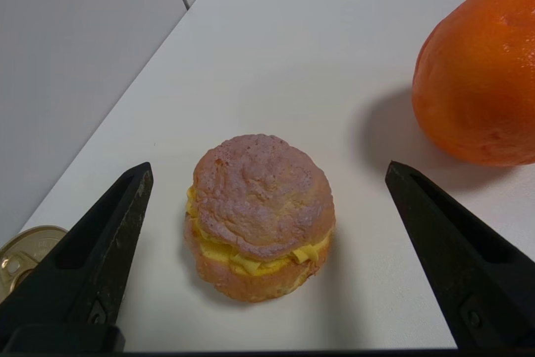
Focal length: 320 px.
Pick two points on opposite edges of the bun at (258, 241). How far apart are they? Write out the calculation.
Actual size ≈ 7.7 cm
Opposite edges: (253, 302), (268, 135)
Apparent size = sqrt((268 - 253)^2 + (302 - 135)^2) = 168 px
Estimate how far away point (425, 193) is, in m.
0.102
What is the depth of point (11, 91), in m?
0.189
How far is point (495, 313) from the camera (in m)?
0.069
